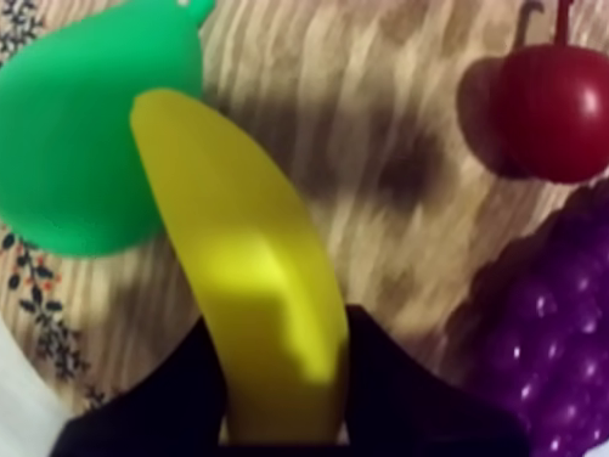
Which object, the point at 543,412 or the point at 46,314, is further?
the point at 46,314

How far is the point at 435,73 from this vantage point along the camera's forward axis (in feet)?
0.53

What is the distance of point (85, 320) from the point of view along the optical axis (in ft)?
0.54

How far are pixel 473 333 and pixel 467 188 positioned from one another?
60 mm

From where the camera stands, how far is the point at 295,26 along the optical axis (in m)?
0.16

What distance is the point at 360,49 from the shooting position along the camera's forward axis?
159 millimetres

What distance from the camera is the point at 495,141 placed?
168 mm

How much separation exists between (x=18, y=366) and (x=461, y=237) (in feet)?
0.66

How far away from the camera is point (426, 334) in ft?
0.61

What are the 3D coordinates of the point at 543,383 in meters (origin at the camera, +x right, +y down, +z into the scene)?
(0.084, 0.054, 0.143)

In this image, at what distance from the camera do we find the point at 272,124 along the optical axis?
16.4cm

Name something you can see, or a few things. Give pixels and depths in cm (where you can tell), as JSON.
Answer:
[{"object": "wooden board", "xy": [378, 108], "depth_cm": 16.4}, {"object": "pear", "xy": [62, 146]}, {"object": "banana", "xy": [231, 231]}]

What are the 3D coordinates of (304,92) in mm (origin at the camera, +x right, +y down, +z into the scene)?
(0, -48, 162)

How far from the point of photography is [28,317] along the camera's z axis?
0.16 meters

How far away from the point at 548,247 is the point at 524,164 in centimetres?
3.8

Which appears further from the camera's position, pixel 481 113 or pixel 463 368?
pixel 463 368

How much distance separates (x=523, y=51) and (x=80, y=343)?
7.61 inches
